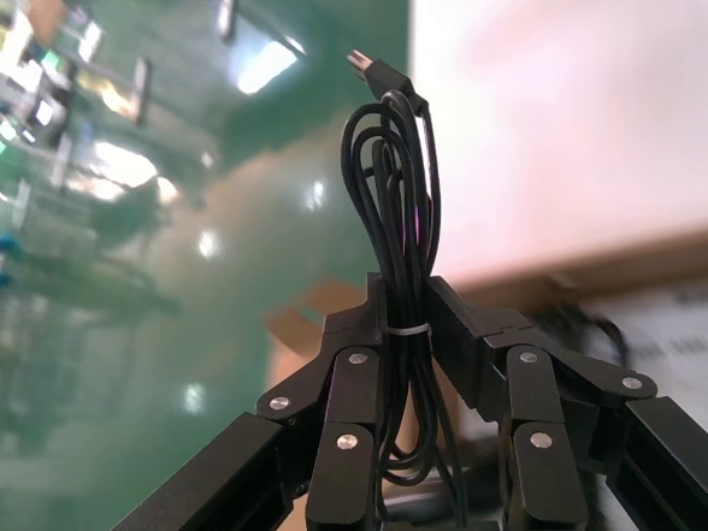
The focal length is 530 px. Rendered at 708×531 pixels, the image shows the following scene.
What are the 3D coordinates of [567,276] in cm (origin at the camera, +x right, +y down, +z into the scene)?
(11.8, 0.6, 28.4)

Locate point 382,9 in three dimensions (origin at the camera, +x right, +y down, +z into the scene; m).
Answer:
(0.107, -0.952, 1.960)

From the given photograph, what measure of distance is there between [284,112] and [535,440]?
2.33m

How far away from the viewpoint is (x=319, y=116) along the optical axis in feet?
6.87

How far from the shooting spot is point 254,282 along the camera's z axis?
2.04m

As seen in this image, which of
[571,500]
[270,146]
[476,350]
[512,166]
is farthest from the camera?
[270,146]

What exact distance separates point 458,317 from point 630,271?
0.17m

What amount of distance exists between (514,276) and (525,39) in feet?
0.71

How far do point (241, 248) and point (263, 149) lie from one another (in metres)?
0.46

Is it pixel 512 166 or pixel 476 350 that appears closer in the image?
pixel 476 350

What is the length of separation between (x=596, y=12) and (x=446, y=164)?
14.8cm

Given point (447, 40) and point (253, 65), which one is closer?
point (447, 40)

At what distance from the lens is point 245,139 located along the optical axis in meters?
2.48

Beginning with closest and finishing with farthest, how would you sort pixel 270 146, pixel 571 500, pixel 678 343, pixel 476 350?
pixel 571 500, pixel 476 350, pixel 678 343, pixel 270 146

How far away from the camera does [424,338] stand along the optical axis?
0.16m

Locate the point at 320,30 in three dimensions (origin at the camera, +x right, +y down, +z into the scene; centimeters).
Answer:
(-13.9, -99.9, 225.8)

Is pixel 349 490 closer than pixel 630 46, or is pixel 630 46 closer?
pixel 349 490

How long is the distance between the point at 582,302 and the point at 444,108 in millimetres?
217

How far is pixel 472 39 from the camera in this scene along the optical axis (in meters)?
0.45

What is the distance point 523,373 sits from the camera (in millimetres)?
112

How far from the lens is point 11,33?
366.5 cm

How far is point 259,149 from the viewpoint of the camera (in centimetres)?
235.4

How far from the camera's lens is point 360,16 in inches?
81.12
